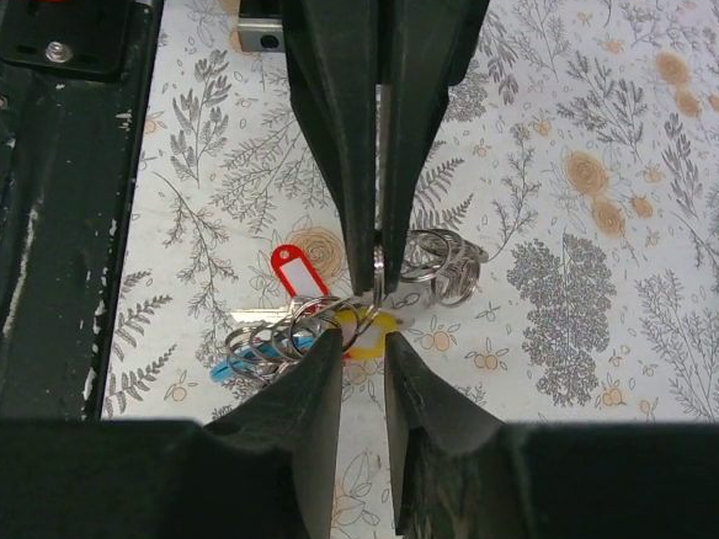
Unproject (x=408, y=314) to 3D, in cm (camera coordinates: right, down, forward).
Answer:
(3.1, 2.9, 31.0)

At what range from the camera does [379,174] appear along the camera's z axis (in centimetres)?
12.6

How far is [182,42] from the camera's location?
1.126 feet

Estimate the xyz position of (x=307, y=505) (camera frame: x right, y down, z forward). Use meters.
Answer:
(-0.007, 0.031, 0.063)

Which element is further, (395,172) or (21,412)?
(21,412)

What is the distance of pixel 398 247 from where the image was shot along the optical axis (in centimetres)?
12.5

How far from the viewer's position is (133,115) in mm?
314

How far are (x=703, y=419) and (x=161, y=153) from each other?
41.5cm

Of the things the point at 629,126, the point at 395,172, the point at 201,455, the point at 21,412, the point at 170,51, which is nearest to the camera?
the point at 201,455

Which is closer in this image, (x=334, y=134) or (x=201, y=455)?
(x=201, y=455)

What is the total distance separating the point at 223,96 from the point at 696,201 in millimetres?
395

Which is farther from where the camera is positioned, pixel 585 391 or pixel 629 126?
pixel 629 126

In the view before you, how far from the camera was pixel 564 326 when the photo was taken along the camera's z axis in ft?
1.099

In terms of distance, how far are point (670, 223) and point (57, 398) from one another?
1.481ft

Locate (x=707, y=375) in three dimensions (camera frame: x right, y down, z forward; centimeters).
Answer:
(25.9, 7.9, 34.9)

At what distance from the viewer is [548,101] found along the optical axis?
408 millimetres

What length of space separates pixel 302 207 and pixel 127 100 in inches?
5.24

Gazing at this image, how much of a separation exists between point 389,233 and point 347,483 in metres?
0.193

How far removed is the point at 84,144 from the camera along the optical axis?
29.9 centimetres

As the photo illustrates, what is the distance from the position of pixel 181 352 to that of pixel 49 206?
0.116m

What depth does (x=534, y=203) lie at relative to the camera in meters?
0.366

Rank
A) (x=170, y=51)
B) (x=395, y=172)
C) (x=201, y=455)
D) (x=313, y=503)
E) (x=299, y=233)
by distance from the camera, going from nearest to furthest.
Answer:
(x=201, y=455)
(x=313, y=503)
(x=395, y=172)
(x=299, y=233)
(x=170, y=51)

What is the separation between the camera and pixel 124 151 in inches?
11.96
